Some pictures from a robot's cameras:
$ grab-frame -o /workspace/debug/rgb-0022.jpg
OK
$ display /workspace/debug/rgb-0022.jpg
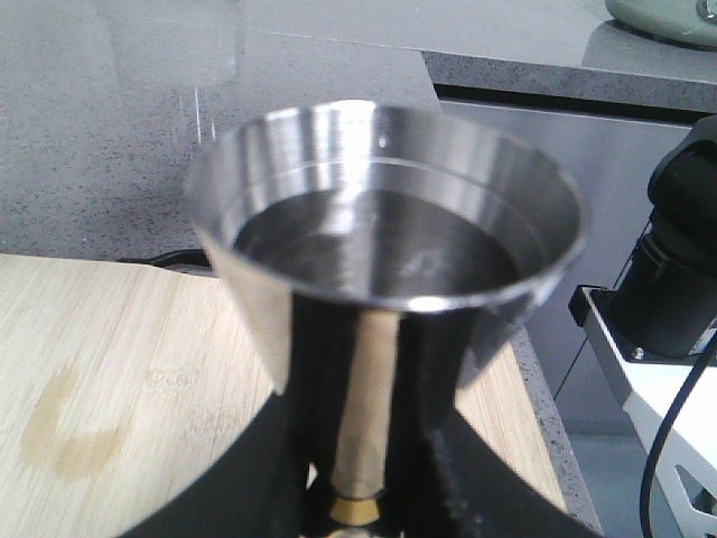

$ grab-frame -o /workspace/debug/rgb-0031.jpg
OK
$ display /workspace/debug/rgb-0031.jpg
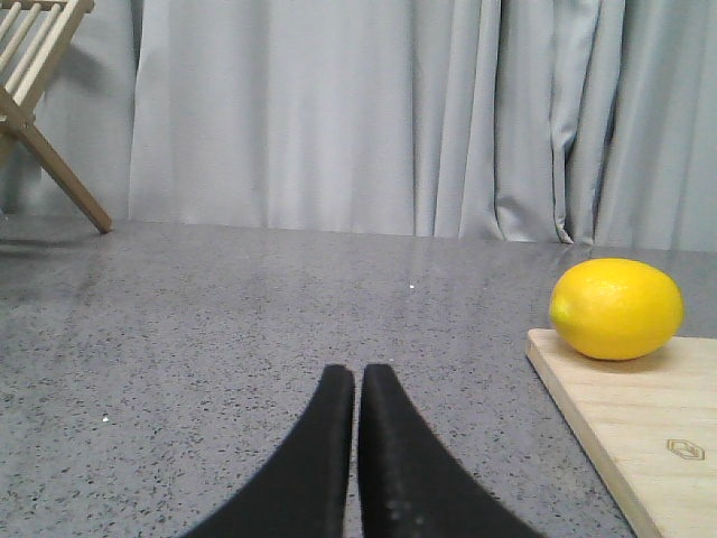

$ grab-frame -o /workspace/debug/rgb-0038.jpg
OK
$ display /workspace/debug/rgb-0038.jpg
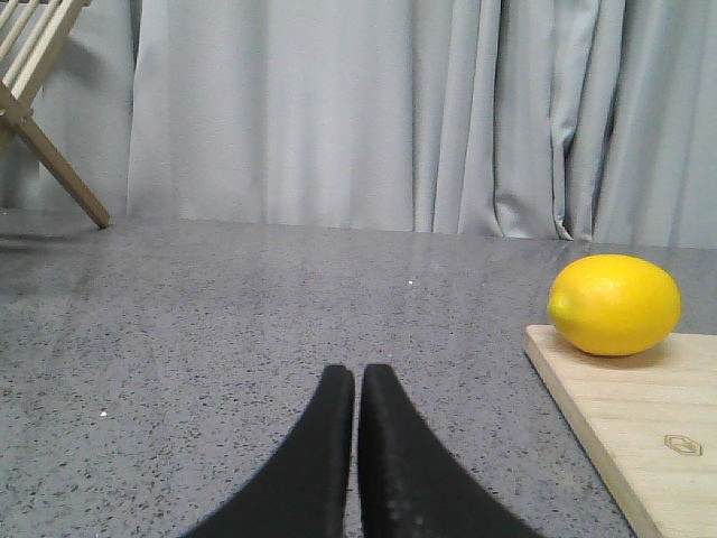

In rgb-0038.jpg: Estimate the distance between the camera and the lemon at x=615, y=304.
13.1 in
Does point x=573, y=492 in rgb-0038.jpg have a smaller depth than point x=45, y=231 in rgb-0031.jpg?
Yep
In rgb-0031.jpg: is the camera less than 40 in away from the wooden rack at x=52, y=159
Yep
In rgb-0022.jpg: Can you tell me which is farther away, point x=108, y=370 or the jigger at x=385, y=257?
Point x=108, y=370
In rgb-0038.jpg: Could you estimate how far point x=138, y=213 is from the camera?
28.8 in
